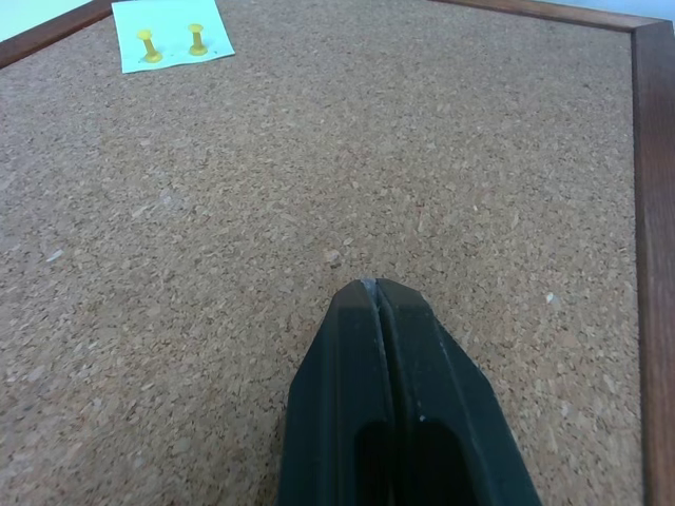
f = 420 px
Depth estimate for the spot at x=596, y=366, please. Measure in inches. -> The camera is 3.7in from the spot at x=596, y=366.
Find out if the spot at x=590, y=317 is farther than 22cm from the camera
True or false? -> False.
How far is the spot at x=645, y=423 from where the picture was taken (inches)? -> That's 3.4in.
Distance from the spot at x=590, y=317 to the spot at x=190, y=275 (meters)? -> Roughly 0.103m in a straight line.
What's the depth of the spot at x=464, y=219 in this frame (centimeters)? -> It's roughly 12.4cm from the lens.
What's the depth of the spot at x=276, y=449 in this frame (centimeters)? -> Its depth is about 8.3cm.
